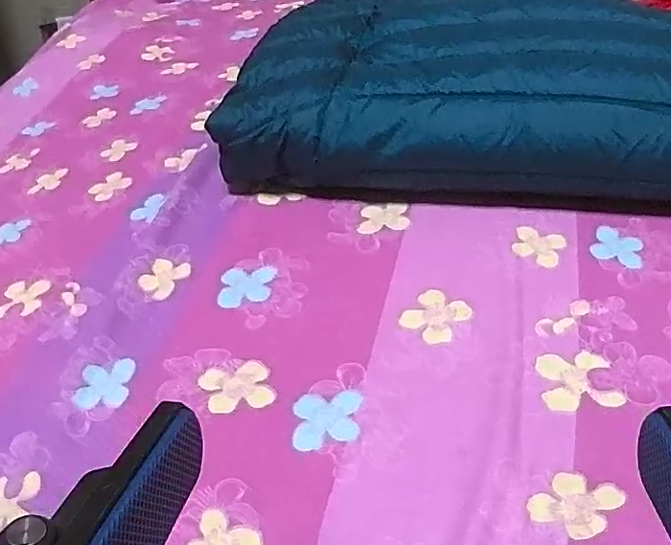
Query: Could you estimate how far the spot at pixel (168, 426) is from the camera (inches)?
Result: approx. 4.0 inches
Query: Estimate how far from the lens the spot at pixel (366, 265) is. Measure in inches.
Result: approx. 14.8 inches
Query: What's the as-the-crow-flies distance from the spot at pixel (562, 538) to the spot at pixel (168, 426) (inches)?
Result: approx. 8.0 inches
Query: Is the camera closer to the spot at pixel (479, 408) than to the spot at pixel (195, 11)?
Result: yes
